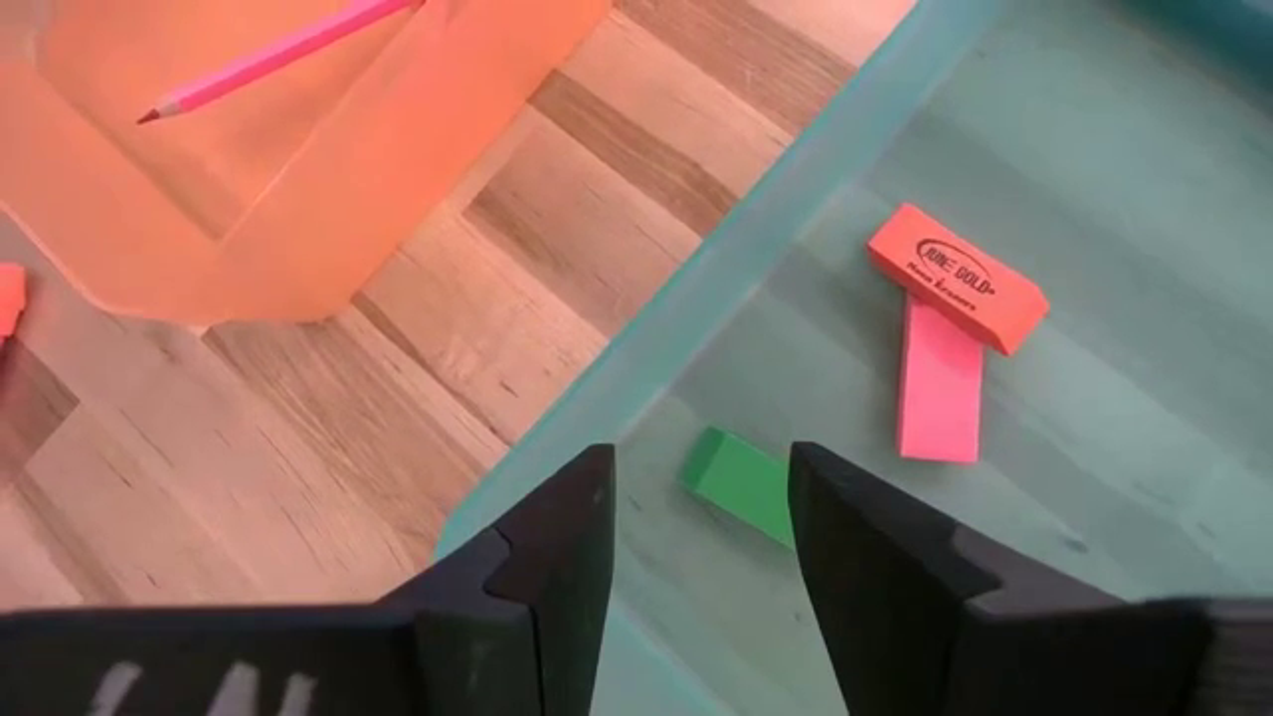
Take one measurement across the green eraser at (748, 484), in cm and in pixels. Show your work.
Actual size ≈ 2.0 cm
Edges: (732, 515), (766, 454)
Apparent size = √((766 − 732)² + (515 − 454)²) = 70 px
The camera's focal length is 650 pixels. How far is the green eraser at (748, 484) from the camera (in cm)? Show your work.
Depth = focal length × actual size ÷ apparent size = 650 × 2.0 ÷ 70 = 18.6 cm
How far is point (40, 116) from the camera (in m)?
0.238
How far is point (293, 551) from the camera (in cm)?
20.6
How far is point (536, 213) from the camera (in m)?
0.212
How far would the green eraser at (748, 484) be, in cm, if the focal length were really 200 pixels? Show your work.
Depth = focal length × actual size ÷ apparent size = 200 × 2.0 ÷ 70 = 5.7 cm
